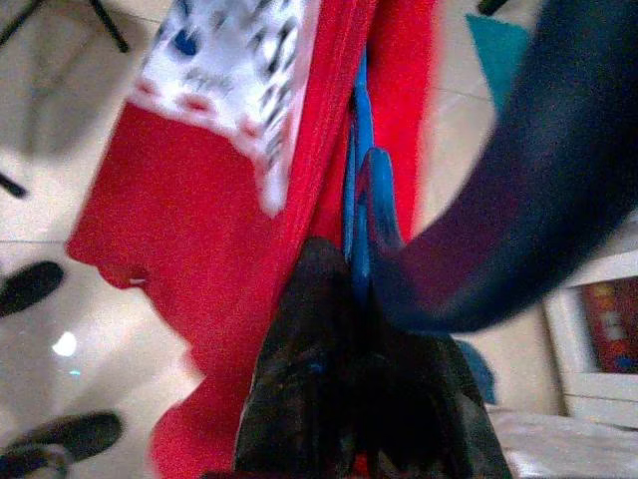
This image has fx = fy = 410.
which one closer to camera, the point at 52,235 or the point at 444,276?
The point at 444,276 is in front.

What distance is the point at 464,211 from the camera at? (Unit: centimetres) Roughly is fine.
Depth: 7 cm.

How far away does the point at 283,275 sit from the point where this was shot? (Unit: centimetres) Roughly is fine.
The camera is 8 cm from the point at 283,275.

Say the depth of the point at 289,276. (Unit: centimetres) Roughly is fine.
Maybe 8 cm.

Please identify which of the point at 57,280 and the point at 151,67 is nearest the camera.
The point at 151,67 is nearer the lens.

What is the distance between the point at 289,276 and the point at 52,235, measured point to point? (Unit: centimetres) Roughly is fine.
It's about 77 cm.

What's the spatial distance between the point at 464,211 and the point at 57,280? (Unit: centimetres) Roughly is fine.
The distance is about 77 cm.

